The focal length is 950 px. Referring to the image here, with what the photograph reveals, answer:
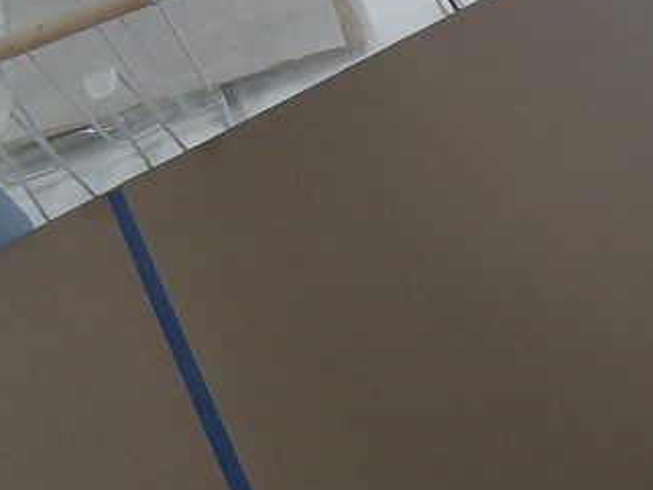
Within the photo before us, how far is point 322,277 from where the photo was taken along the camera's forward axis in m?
0.558

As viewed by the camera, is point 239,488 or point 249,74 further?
point 249,74

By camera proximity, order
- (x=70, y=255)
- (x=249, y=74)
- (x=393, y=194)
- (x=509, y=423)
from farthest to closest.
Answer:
(x=249, y=74) → (x=70, y=255) → (x=393, y=194) → (x=509, y=423)

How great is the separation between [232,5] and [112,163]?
17.1 cm

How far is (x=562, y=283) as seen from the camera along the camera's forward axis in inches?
20.39

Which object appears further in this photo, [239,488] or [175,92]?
[175,92]

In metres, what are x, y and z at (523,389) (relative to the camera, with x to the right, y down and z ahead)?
(0.104, 0.077, 0.495)

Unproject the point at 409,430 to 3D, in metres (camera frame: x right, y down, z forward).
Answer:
(0.044, 0.097, 0.501)

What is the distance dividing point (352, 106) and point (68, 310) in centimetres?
21.4

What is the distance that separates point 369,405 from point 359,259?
90 mm

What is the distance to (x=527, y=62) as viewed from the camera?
1.960 feet

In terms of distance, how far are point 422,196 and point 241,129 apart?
135mm

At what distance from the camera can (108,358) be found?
56.9 cm

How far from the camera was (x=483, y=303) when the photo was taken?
0.525 metres

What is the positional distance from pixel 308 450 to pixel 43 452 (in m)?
0.150

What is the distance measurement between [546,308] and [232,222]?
0.656ft

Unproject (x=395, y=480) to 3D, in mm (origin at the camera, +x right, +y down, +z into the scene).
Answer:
(36, 121, 490)

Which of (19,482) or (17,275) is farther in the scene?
(17,275)

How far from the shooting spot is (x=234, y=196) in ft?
1.973

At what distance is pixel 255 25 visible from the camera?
2.604ft

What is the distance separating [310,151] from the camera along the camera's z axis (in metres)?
0.604

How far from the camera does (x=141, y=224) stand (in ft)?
1.998

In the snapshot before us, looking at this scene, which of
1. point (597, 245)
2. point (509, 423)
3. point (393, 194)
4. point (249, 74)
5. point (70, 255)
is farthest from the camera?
point (249, 74)
